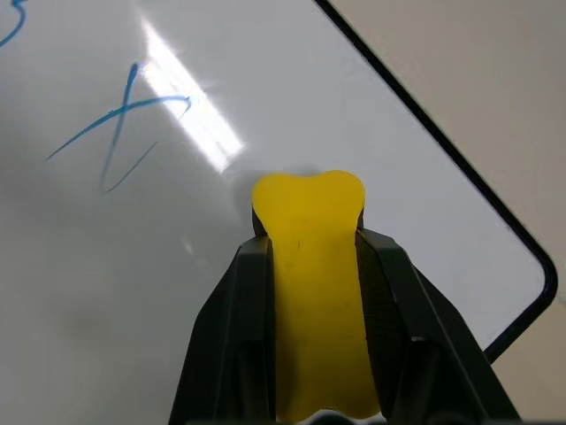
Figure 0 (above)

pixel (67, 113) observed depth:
0.125 metres
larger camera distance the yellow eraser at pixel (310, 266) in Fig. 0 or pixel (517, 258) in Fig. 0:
pixel (517, 258) in Fig. 0
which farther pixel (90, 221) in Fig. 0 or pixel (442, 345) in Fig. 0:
pixel (90, 221) in Fig. 0
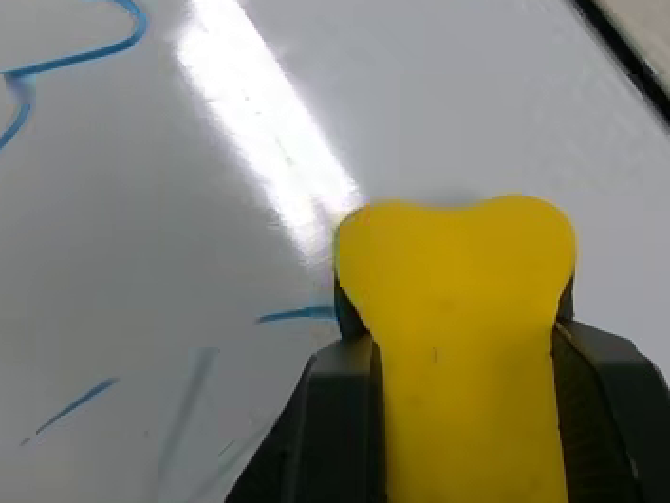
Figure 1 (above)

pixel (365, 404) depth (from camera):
0.076 metres
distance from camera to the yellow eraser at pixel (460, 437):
0.087 metres
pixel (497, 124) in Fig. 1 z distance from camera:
0.134 metres
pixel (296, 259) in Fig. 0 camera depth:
0.092 metres
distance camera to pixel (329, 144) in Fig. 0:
0.130 metres
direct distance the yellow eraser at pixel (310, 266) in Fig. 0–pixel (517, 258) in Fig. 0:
0.086 metres
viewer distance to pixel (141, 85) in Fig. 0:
0.129 metres
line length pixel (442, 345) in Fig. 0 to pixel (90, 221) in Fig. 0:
0.114 metres
